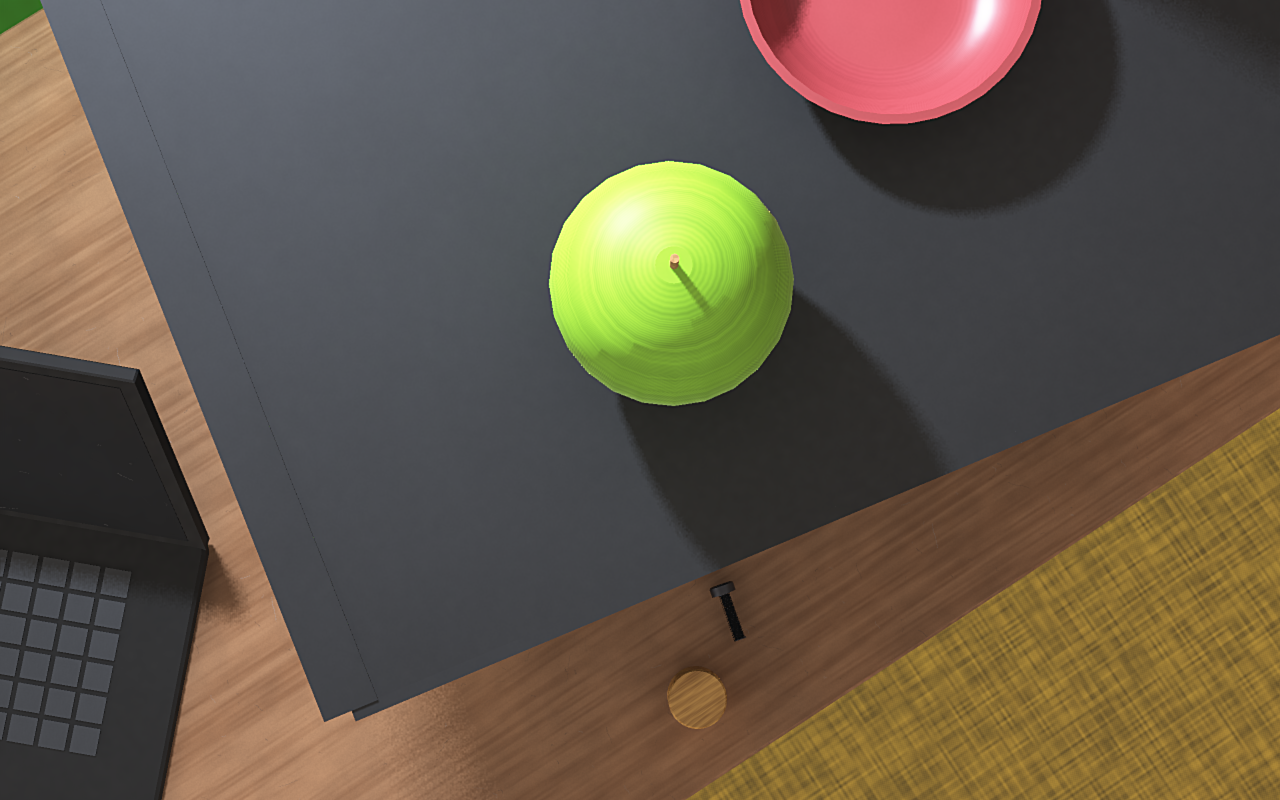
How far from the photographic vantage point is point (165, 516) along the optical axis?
3.115 feet

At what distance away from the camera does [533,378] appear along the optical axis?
0.510 m

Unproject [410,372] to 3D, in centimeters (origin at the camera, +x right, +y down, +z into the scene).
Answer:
(-7.2, -0.9, 51.0)

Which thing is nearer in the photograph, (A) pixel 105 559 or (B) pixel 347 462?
(B) pixel 347 462

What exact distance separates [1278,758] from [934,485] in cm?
81.4

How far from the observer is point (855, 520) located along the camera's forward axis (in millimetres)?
1002

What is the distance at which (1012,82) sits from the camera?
20.41 inches

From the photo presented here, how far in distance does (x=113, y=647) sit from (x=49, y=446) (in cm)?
15.6

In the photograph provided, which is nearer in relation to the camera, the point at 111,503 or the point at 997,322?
the point at 997,322

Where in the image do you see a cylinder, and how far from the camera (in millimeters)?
(696, 697), 965 millimeters

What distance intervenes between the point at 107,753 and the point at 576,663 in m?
0.285

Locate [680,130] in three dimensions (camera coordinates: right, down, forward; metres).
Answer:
(0.013, -0.085, 0.517)

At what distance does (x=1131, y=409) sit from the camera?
3.308 ft

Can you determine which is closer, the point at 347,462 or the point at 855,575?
the point at 347,462

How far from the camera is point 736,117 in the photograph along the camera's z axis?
51.7 cm

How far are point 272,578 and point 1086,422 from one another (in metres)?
0.638

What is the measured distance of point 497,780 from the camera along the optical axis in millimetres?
988

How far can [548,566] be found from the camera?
505 mm
